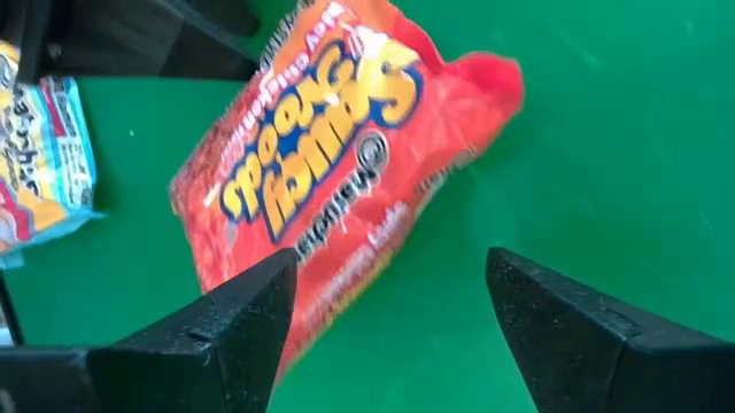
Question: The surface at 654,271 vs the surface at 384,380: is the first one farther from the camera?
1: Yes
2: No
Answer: 2: No

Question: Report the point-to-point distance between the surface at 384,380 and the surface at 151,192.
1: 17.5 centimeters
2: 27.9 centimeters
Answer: 1: 17.5 centimeters

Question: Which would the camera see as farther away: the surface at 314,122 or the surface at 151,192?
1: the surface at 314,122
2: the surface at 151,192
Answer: 2: the surface at 151,192

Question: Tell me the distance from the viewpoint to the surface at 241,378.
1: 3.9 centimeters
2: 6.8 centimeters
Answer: 2: 6.8 centimeters

